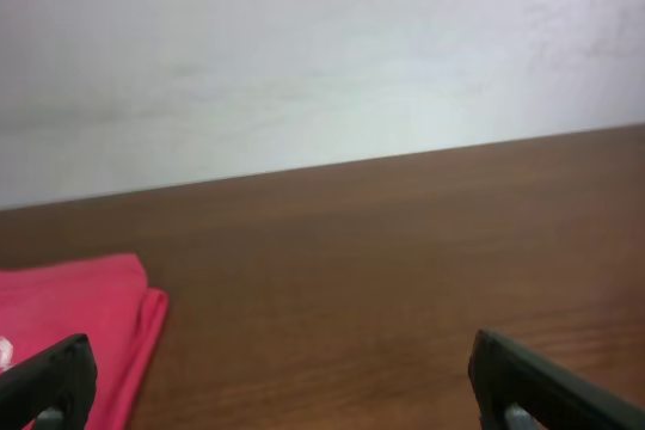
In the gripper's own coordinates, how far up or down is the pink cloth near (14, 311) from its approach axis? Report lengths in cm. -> down 13.6 centimeters
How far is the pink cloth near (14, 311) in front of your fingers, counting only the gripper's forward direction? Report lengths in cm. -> 17.7 centimeters
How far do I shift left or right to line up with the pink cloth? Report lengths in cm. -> left 22.1 centimeters
